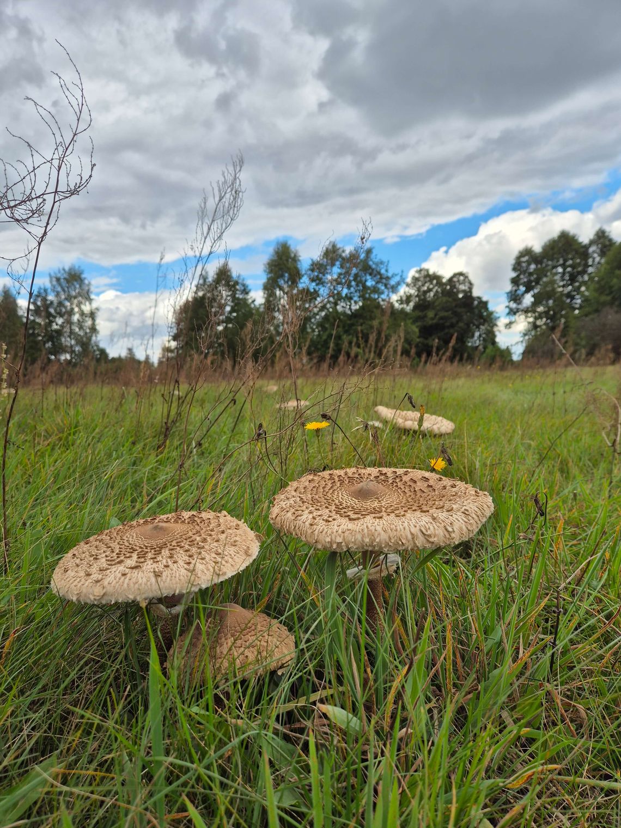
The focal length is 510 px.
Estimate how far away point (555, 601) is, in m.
0.524
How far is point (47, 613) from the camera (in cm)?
48.3
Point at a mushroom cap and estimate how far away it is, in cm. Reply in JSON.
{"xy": [379, 509], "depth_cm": 45.6}
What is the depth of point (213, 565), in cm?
42.7
